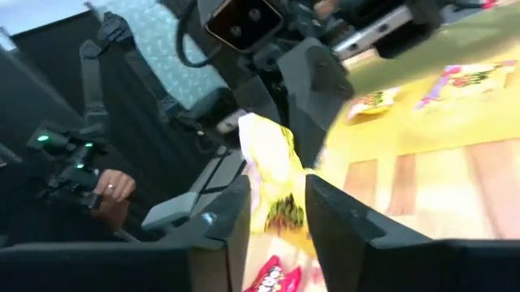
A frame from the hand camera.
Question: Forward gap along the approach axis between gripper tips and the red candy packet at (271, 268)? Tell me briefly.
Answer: 139 millimeters or so.

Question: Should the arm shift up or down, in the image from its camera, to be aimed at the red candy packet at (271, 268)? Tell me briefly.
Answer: I'd say down.

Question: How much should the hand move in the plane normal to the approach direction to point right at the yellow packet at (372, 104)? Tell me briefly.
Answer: Go 169 millimeters right and 31 millimeters down.

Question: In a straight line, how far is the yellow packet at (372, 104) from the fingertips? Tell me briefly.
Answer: The gap is 362 millimeters.

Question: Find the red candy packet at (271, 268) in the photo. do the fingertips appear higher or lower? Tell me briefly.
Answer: The fingertips are higher in the photo.

